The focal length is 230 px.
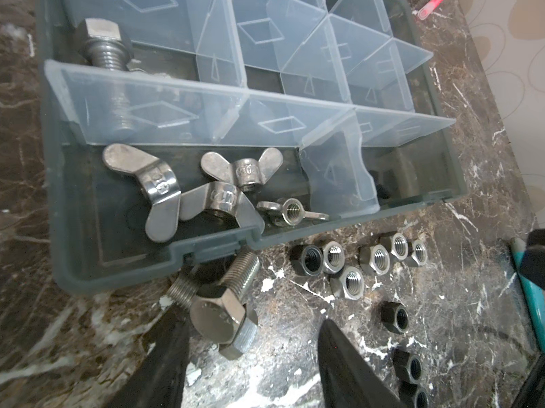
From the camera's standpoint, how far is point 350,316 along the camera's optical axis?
0.190 m

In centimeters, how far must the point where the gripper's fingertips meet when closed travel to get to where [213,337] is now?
2.3

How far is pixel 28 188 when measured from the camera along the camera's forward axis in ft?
0.325

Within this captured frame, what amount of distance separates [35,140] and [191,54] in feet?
0.346

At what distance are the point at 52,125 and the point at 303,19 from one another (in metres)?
0.151

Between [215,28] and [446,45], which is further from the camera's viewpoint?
[446,45]

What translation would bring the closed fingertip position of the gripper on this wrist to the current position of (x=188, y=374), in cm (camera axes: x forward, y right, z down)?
(2.7, -3.7, 3.6)

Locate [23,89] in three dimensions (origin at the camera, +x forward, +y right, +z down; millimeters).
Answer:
(105, -126, -54)

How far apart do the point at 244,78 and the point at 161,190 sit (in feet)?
0.215

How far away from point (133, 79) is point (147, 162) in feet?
0.153

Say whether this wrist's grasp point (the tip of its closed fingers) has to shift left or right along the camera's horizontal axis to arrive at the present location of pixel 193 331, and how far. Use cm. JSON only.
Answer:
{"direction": "left", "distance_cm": 3.6}

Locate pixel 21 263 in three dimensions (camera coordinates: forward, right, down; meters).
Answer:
(0.093, -0.113, 0.025)

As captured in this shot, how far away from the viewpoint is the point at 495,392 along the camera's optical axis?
11.10 inches

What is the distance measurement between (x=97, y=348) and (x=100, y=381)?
14mm

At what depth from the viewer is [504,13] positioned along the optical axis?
0.534 meters

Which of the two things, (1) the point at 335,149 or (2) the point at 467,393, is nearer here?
(1) the point at 335,149

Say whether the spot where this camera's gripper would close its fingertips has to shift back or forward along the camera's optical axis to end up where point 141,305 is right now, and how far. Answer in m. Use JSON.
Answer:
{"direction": "forward", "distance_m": 0.021}

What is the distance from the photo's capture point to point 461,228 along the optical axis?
32.0 cm

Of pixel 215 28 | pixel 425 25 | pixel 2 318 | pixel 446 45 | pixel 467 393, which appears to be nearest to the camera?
pixel 2 318

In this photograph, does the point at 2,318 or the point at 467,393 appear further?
the point at 467,393

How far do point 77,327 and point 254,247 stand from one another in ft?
0.296

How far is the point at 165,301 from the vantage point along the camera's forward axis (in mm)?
121

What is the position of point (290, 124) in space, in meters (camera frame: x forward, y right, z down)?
(0.145, 0.010, -0.046)

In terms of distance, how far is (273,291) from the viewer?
0.157 meters

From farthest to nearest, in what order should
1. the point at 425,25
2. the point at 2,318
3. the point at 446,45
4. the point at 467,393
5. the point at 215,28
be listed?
the point at 446,45
the point at 425,25
the point at 467,393
the point at 215,28
the point at 2,318

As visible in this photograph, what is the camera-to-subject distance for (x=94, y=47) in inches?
4.22

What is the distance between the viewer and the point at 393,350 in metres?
0.208
